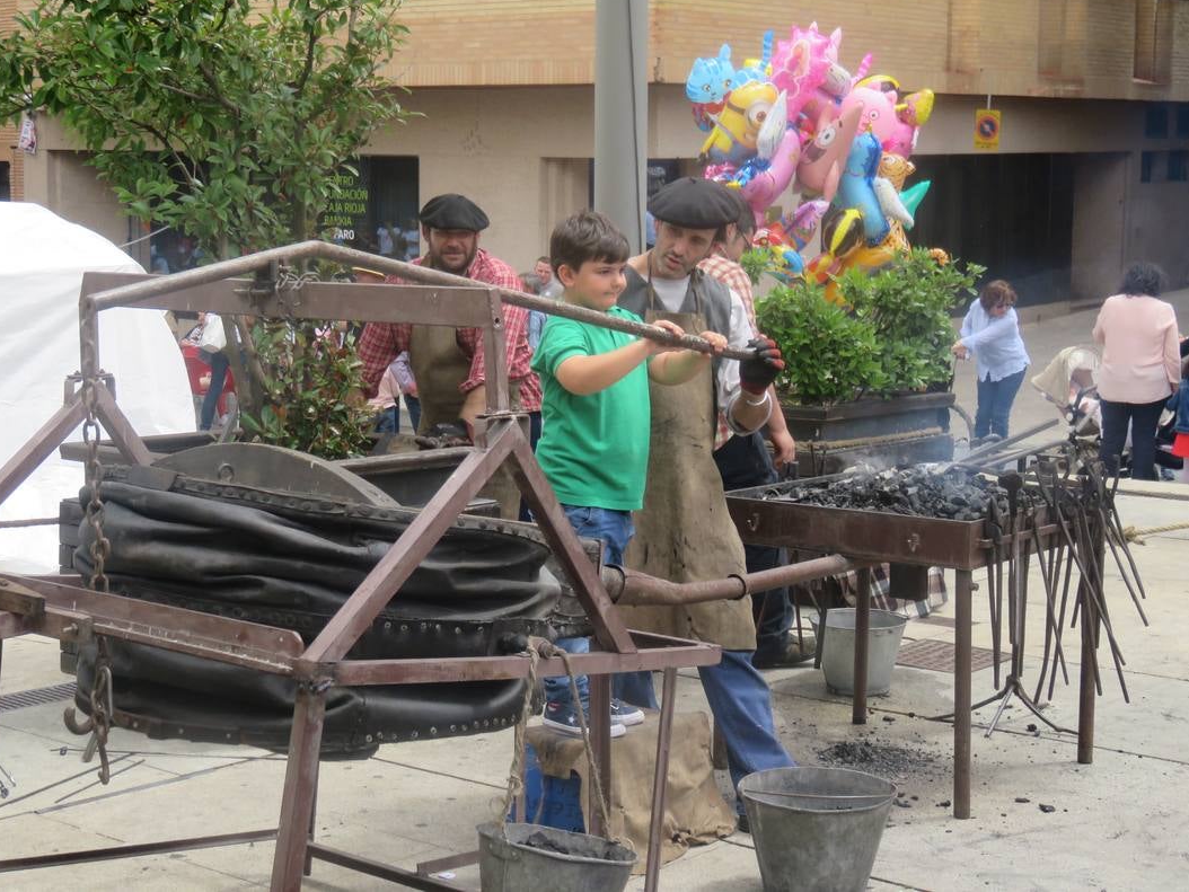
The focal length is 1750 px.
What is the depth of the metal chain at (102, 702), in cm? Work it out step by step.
Edge pixels: (105, 638), (100, 782)
Real size ≈ 30.8 cm
Apparent size = √((105 - 100)² + (782 - 638)²) = 144 px
Depth = focal length · real size / apparent size = 1750 · 30.8 / 144 = 374.3 cm
